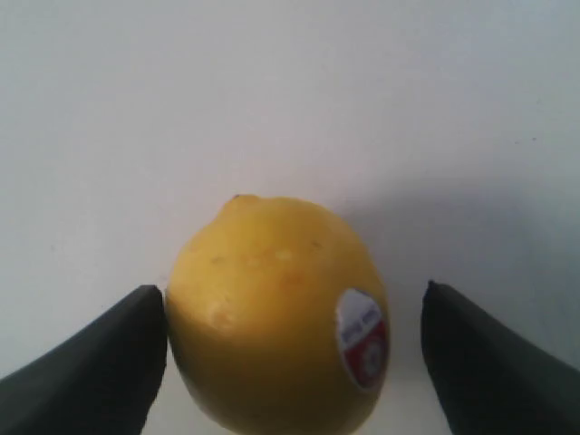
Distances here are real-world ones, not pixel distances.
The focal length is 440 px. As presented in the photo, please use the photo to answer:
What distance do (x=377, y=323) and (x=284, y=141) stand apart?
0.279 ft

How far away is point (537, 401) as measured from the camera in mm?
68

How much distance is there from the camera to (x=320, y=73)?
0.569ft

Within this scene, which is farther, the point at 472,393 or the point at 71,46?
the point at 71,46

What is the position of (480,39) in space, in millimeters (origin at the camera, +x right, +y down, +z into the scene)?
(78, -64, 183)

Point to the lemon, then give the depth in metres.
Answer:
[272,316], 0.092 metres

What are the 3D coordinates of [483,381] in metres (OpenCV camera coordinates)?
(0.038, 0.036, 0.087)

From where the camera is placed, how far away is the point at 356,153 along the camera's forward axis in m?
0.17

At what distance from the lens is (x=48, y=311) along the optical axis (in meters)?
0.15

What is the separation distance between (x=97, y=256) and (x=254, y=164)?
0.205 feet

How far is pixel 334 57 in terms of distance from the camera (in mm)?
175

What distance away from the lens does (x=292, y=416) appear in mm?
92

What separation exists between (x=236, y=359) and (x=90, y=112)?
112 millimetres

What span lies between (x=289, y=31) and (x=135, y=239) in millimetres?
98

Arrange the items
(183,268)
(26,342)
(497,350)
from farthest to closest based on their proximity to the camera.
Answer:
(26,342), (183,268), (497,350)

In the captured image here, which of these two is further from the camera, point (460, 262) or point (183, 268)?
point (460, 262)

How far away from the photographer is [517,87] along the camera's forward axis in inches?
7.07

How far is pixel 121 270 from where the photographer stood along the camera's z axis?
0.15 metres
